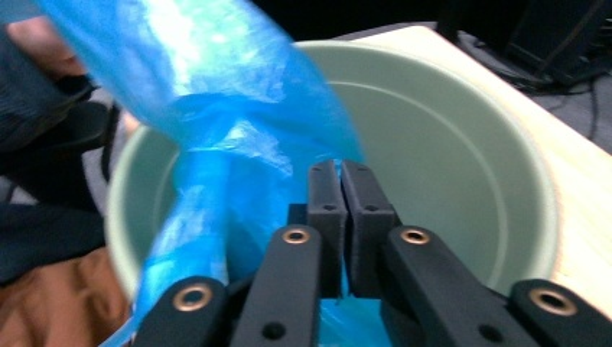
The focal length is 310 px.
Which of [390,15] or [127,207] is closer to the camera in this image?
[127,207]

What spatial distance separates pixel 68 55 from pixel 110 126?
0.15m

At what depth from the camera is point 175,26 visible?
12.4 centimetres

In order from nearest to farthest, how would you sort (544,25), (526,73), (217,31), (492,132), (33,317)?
(217,31), (492,132), (33,317), (544,25), (526,73)

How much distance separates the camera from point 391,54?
0.22 m

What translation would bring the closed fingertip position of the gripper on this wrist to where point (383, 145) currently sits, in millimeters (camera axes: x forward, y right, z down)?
(145, 55, -29)

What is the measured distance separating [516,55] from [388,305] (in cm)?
182.2

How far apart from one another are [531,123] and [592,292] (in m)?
0.25

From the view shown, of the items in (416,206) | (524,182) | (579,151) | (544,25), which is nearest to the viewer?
(524,182)

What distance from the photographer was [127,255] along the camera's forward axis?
12.8 cm

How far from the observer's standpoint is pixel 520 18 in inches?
54.77

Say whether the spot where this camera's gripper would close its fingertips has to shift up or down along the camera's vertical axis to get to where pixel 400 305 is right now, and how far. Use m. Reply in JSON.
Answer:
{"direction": "down", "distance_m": 0.022}

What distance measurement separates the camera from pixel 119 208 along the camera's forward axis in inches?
5.62

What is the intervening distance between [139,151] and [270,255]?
0.14m

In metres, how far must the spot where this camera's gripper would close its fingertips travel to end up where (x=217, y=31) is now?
0.08

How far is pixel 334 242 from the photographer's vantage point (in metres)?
0.08

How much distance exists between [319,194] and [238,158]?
0.04 m

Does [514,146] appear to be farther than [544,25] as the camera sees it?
No

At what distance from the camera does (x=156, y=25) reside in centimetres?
12.4

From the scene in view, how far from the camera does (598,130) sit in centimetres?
129.6

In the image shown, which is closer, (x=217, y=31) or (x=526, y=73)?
(x=217, y=31)

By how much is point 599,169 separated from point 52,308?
0.66m

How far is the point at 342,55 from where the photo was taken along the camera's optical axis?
0.753 ft

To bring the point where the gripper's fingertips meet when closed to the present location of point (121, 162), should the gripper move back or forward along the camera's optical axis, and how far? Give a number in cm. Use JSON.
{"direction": "forward", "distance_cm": 4.6}

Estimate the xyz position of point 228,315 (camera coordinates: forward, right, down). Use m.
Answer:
(0.058, -0.014, 0.026)

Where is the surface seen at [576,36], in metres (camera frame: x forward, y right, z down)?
(1.246, 1.083, -0.544)

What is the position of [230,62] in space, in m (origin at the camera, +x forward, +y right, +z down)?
(0.129, -0.031, -0.045)
